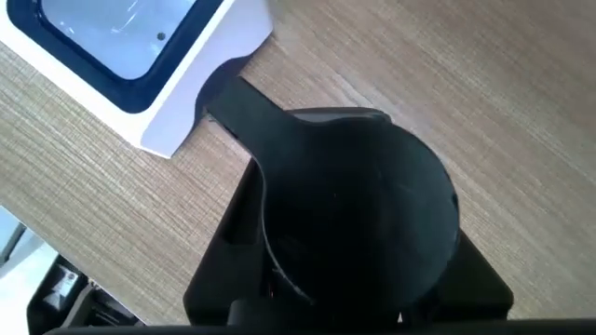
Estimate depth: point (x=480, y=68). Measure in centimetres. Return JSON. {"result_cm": 20.2}
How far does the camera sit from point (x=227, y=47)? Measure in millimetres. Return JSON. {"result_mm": 157}
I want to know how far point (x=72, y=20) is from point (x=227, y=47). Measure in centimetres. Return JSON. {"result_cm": 7.2}
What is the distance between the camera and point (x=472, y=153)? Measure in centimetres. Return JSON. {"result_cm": 20.0}
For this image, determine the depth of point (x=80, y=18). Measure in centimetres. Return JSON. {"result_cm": 14.2}
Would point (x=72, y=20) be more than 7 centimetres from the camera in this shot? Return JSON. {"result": true}
